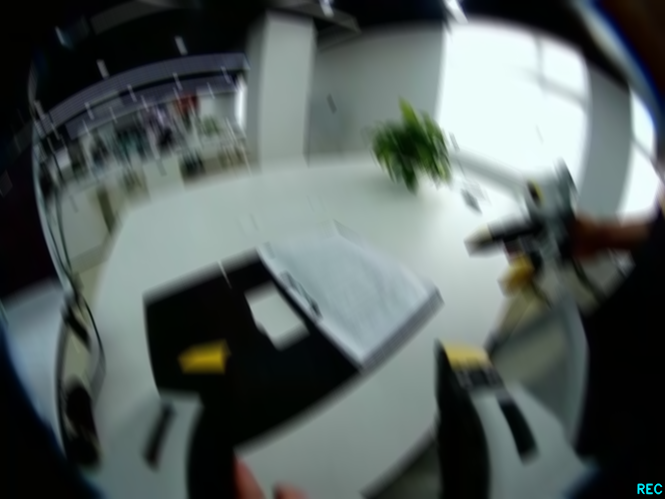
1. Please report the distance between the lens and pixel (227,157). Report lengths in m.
The camera is 4.48m from pixel (227,157).
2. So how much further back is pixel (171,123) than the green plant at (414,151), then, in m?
Looks like 2.36m.
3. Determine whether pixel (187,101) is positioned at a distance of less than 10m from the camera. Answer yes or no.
yes
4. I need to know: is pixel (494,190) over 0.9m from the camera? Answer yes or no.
yes
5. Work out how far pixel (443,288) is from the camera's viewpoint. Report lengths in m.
0.40m or so.
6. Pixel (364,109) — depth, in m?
Somewhere near 2.58m.
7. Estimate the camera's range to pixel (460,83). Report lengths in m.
About 1.58m from the camera.
